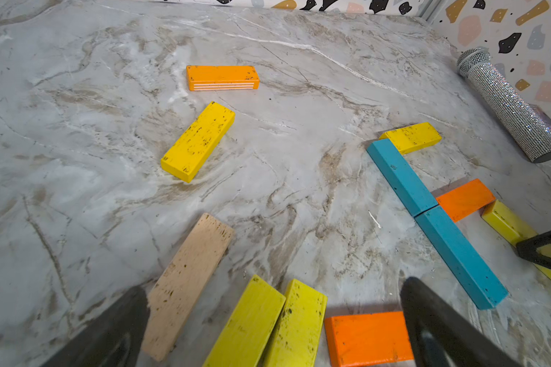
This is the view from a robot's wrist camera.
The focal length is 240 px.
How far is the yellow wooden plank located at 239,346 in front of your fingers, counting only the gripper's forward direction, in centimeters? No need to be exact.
about 3 cm
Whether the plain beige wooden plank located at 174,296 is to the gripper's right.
no
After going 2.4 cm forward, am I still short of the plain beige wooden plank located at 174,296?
yes
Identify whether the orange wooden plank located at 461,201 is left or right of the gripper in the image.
right
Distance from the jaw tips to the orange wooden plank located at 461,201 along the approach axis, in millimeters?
about 162 mm
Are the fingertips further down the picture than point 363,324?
no
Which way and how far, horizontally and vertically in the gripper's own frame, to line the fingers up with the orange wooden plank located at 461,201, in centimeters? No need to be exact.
22 cm to the right; 8 cm down
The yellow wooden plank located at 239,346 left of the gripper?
yes
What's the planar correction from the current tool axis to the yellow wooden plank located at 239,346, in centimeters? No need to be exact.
2 cm to the left; 8 cm down
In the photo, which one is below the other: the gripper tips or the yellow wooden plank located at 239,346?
the yellow wooden plank located at 239,346
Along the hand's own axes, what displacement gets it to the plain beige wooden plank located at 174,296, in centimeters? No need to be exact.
6 cm to the left; 6 cm down; 4 cm forward
